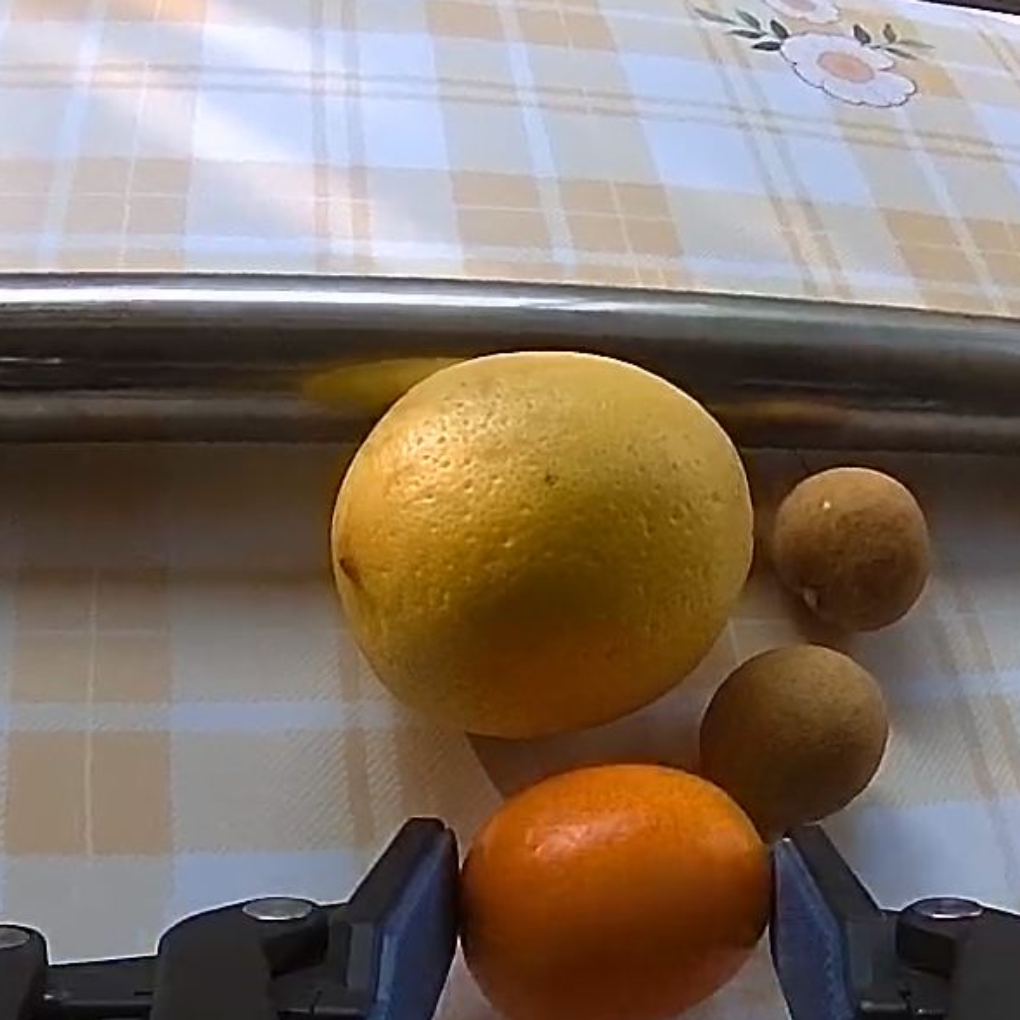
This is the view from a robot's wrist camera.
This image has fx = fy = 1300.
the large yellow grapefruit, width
5.8cm.
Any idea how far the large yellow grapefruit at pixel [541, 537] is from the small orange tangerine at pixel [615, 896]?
4.9cm.
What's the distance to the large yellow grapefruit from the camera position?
16.3cm.
